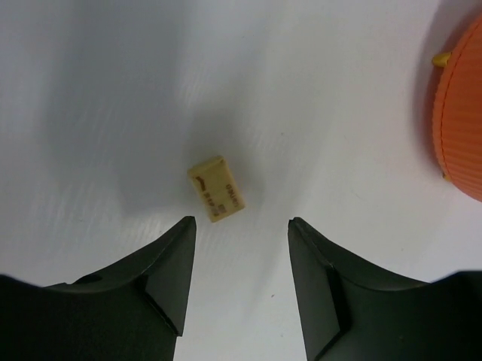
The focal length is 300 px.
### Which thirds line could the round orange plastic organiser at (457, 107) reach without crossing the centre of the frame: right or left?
Right.

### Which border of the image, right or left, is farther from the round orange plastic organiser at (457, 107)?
Left.

